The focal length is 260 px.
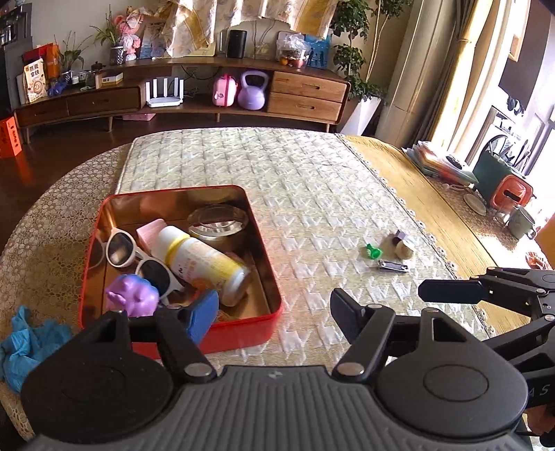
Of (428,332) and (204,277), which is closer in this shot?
(428,332)

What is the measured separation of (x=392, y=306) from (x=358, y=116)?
1.693 metres

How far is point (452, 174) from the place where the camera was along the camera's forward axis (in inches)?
23.94

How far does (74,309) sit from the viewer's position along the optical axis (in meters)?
0.225

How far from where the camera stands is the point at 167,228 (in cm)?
26.5

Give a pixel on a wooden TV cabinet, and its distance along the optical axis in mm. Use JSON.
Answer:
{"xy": [199, 107], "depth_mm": 1509}

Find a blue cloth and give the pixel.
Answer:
[24, 343]

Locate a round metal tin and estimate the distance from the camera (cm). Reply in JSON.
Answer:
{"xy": [219, 222], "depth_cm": 30.4}

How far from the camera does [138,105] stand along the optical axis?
1.368 metres

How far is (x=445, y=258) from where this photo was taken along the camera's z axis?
38.6 centimetres

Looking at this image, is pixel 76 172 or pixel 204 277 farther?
pixel 76 172

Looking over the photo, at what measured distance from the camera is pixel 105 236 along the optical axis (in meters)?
0.269

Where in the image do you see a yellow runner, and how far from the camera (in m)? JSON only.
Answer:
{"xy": [434, 208], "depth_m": 0.503}

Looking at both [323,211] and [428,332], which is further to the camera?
[323,211]

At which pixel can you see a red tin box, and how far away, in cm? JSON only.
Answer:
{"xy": [243, 324], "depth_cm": 20.1}

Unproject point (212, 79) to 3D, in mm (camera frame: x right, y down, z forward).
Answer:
(-456, -1104, 1623)

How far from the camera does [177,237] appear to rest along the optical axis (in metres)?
0.260

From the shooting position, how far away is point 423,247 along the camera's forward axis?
0.398m

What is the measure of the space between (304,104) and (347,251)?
4.855 feet

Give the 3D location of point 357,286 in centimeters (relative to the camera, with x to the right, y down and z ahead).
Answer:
(10.8, 7.1, 32.1)

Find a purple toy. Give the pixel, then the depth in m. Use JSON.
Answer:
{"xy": [134, 295], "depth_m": 0.201}

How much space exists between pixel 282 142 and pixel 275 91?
3.726 feet

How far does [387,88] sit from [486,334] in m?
1.938
